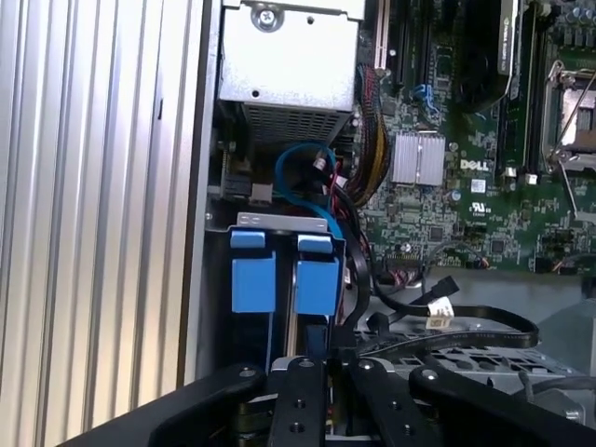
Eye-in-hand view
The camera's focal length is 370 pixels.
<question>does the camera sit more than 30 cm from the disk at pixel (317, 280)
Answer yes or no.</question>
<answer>no</answer>
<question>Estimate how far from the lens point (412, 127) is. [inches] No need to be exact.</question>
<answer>It's 13 in away.</answer>
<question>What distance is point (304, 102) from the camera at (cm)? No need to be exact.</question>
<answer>Approximately 17 cm.</answer>
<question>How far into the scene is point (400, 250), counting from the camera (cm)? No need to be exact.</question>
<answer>The depth is 31 cm.</answer>
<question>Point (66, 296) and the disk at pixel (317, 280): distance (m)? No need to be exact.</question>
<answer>Roughly 0.26 m in a straight line.</answer>
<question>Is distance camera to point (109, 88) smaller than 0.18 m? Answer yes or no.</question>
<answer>no</answer>
